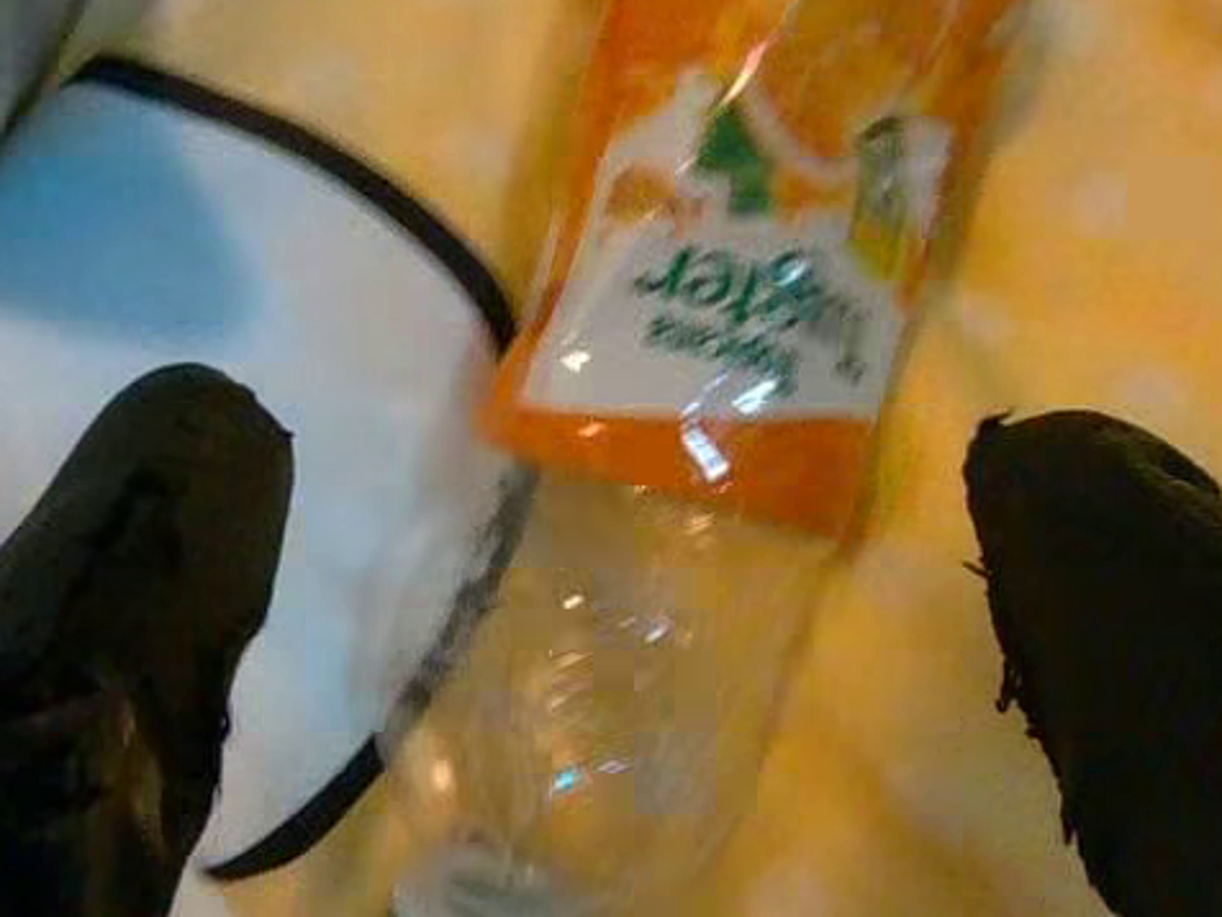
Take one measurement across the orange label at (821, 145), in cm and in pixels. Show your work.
Physical size ≈ 5.2 cm
Edge pixels: (591, 69), (949, 188)
Size in pixels = √((949 - 591)² + (188 - 69)²) = 377 px
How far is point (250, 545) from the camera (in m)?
0.09
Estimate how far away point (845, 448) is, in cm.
13.9
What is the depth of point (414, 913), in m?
0.13
